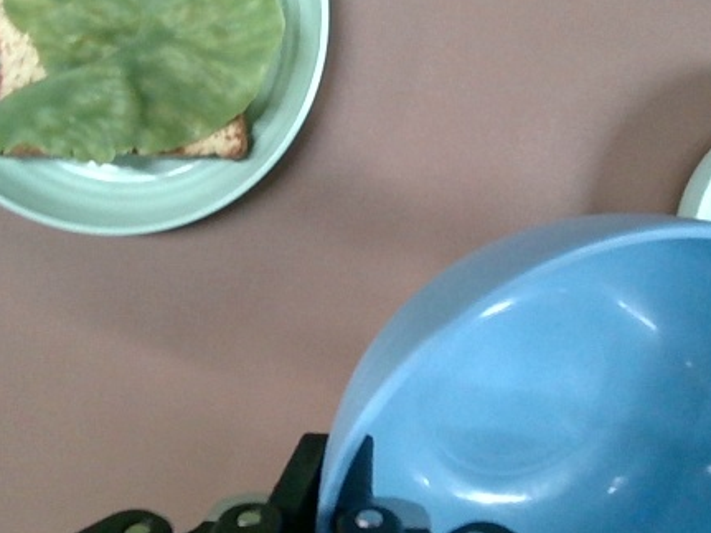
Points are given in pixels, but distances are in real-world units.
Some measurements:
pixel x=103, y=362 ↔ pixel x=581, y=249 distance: 29.2 cm.
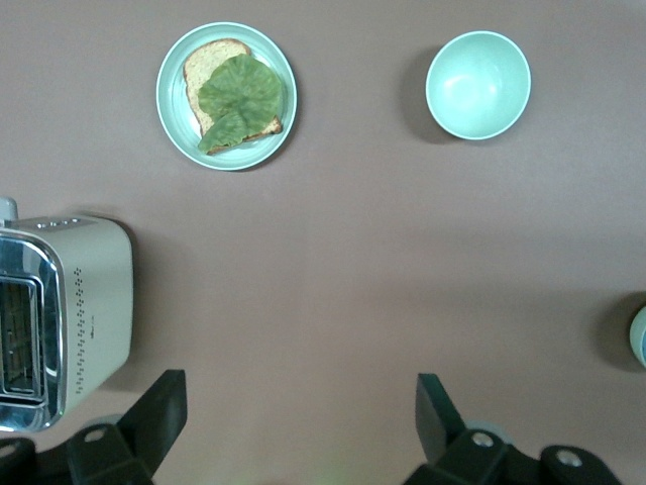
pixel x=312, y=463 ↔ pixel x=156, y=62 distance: 68.7 cm.
